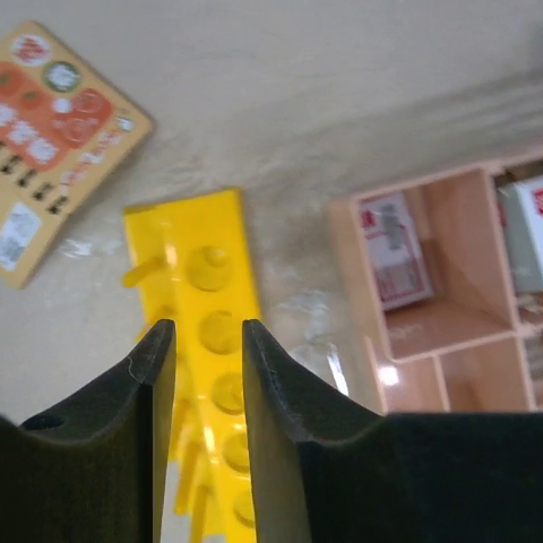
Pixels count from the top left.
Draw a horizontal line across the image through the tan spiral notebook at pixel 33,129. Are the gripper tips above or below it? In the image, the gripper tips are below the tan spiral notebook at pixel 33,129.
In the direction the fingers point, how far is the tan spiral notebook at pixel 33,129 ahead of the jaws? I'd say 6.9 in.
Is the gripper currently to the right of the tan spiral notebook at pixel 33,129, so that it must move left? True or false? true
